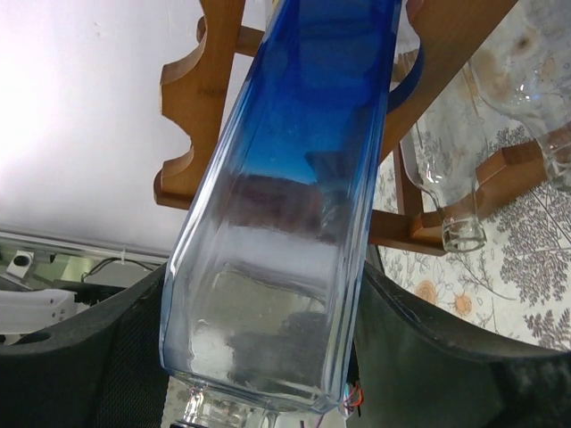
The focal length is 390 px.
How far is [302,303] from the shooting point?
0.377ft

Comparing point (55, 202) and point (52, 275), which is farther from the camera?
point (52, 275)

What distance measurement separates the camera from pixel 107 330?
0.08 meters

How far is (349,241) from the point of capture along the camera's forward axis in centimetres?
12.3

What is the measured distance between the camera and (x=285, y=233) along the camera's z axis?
0.12 m

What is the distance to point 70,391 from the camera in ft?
0.20

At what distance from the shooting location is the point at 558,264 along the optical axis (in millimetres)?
252

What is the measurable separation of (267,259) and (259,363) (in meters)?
0.03

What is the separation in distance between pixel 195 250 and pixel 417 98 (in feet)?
0.50

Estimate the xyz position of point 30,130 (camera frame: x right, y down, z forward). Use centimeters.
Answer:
(-41.2, -13.5, 60.3)

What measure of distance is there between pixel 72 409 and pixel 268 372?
57 mm

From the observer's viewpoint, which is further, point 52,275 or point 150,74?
point 52,275

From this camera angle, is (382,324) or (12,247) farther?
(12,247)

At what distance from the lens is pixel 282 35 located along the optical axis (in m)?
0.17

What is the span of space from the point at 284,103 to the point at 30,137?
62.9cm

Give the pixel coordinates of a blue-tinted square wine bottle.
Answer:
(306, 133)

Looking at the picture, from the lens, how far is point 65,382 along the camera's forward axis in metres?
0.06

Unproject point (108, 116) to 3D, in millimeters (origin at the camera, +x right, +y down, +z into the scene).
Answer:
(-278, -153, 592)

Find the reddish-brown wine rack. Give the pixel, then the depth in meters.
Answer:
[198, 115], 0.232 meters
